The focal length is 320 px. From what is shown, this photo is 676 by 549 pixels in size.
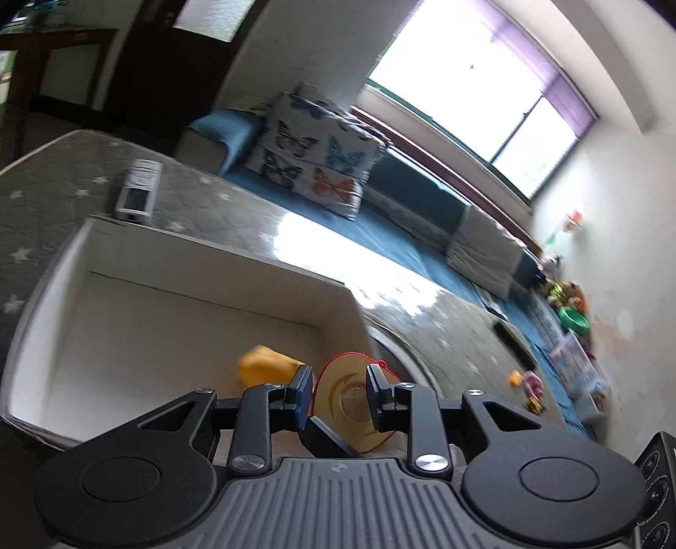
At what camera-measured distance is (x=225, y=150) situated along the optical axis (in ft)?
3.298

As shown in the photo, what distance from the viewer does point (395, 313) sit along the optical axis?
0.492m

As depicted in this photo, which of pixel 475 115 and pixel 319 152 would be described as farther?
pixel 475 115

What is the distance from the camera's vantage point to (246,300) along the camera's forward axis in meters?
0.309

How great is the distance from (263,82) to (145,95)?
0.893 metres

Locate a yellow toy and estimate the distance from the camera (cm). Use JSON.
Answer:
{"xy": [265, 365], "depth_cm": 23.3}

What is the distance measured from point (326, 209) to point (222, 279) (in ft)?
4.116

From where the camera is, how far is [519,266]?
6.883 feet

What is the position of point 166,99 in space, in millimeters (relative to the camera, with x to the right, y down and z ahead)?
(-1154, -1310, 1531)

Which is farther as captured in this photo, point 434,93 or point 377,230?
point 434,93

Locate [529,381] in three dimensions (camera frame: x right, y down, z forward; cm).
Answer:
(40.5, 18.2, 56.9)

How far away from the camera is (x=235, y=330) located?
0.296 m

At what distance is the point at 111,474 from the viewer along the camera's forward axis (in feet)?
0.150

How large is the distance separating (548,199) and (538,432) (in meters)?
3.227

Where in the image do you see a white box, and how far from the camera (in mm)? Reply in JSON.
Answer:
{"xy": [126, 262], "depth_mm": 236}

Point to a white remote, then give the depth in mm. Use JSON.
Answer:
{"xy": [139, 189], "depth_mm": 338}

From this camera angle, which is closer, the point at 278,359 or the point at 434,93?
the point at 278,359

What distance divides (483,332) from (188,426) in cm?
67.1

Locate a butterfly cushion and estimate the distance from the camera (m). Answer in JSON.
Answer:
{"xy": [312, 156], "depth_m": 1.415}

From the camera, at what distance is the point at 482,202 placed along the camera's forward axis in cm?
215.8

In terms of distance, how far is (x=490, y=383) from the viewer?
499 millimetres

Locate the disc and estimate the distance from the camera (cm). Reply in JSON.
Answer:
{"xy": [350, 401], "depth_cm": 14.9}

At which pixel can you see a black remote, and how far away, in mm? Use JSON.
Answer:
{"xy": [513, 344], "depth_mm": 669}
